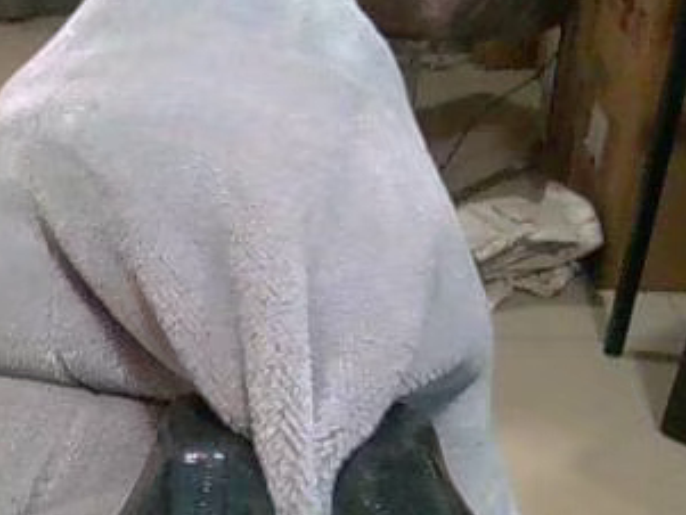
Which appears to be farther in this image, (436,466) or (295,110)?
(295,110)

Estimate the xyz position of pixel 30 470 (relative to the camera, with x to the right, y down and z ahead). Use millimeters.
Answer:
(-37, 26, 107)

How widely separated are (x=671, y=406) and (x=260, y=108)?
4.077 ft

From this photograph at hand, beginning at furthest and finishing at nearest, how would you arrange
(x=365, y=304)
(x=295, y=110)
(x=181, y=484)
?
1. (x=295, y=110)
2. (x=365, y=304)
3. (x=181, y=484)

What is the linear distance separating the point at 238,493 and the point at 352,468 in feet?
0.04

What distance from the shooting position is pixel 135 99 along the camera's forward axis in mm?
122

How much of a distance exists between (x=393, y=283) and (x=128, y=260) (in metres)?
0.03

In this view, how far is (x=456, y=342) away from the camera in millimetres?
100

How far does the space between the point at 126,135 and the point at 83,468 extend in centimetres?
4.1

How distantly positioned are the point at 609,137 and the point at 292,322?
1.54m

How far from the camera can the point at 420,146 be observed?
0.13 m

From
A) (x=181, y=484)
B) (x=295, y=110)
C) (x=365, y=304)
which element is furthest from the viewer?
(x=295, y=110)

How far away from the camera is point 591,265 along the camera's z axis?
1604 mm

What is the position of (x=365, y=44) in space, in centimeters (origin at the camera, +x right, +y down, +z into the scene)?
(0.3, -3.5, 16.2)

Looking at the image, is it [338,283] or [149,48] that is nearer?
[338,283]

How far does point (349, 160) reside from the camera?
0.11m

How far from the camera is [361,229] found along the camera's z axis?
0.337ft

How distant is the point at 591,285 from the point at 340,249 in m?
1.54

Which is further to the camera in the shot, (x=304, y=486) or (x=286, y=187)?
(x=286, y=187)

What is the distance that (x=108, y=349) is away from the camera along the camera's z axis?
4.28 inches

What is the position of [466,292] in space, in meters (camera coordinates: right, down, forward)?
(0.013, 0.004, 0.107)

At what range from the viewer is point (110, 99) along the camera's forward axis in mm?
123

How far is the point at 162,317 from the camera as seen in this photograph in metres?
0.09
